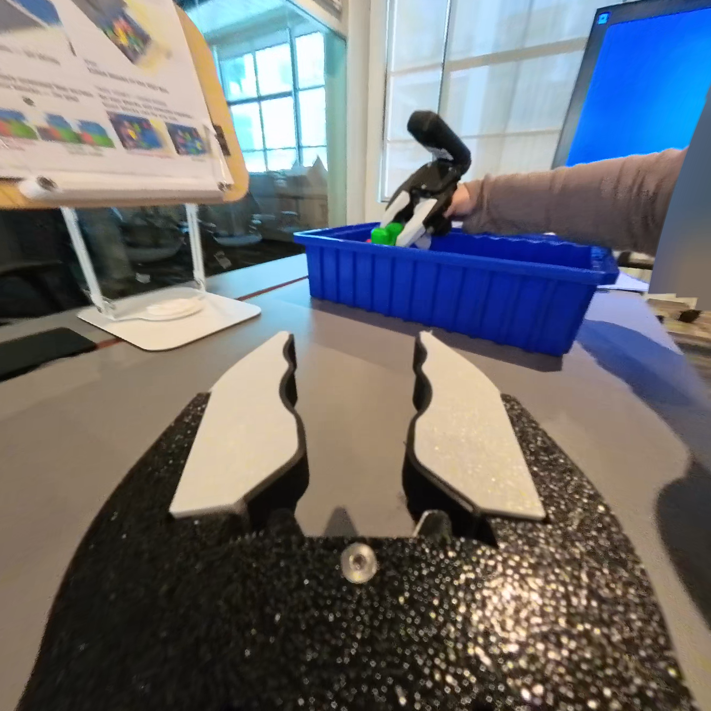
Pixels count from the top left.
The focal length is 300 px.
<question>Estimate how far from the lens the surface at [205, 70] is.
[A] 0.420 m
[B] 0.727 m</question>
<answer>A</answer>
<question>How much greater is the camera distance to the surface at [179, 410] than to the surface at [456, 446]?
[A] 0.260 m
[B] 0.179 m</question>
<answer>B</answer>
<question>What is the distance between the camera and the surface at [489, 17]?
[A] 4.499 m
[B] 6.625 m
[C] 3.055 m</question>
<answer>C</answer>
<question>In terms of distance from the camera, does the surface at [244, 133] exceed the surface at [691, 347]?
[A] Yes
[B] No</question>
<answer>A</answer>
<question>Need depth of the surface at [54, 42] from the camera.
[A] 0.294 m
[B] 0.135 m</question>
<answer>A</answer>
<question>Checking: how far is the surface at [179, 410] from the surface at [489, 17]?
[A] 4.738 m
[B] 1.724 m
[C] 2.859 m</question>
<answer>A</answer>
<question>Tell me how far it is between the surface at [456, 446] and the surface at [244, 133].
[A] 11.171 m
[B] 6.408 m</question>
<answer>B</answer>
